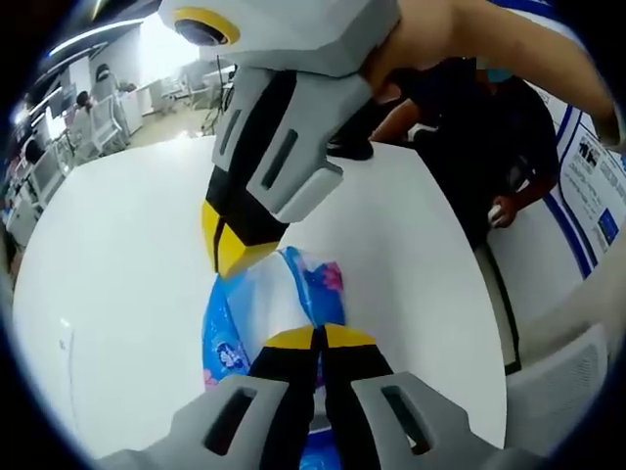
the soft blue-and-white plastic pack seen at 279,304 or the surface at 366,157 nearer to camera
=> the soft blue-and-white plastic pack seen at 279,304
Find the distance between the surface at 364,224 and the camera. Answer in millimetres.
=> ~251 millimetres
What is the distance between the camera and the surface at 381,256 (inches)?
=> ~8.8 inches
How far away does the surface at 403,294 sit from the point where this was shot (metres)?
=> ~0.197 metres
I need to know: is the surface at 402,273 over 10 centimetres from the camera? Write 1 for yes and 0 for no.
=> 1
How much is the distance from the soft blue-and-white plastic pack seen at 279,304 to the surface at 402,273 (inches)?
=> ~5.3 inches
